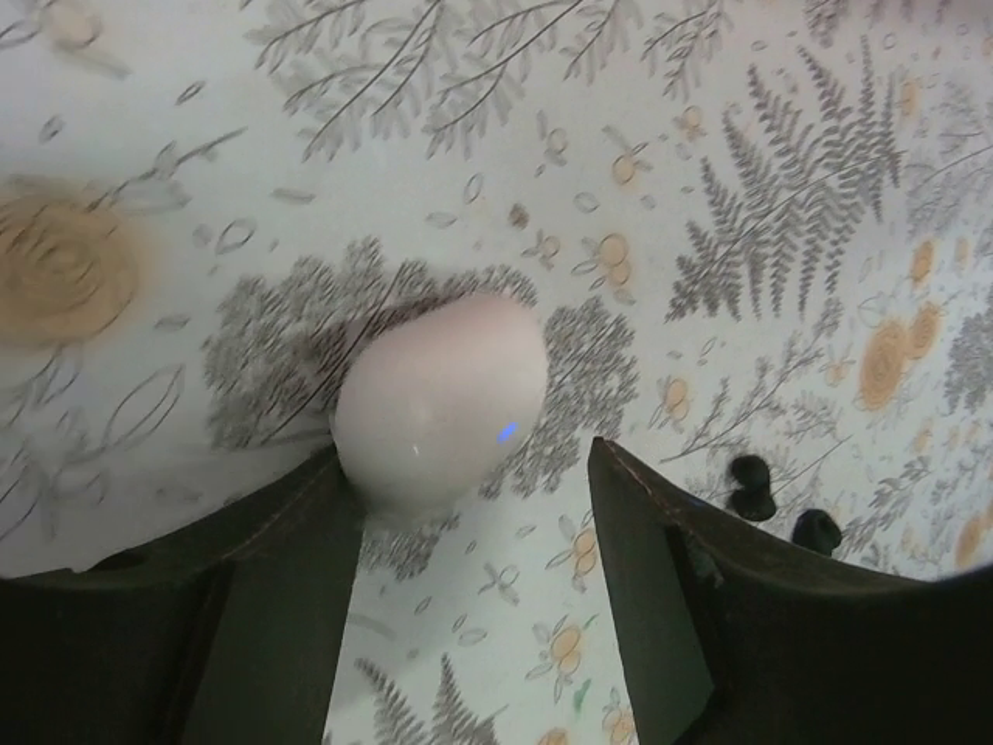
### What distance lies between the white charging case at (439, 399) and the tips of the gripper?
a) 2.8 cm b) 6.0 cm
a)

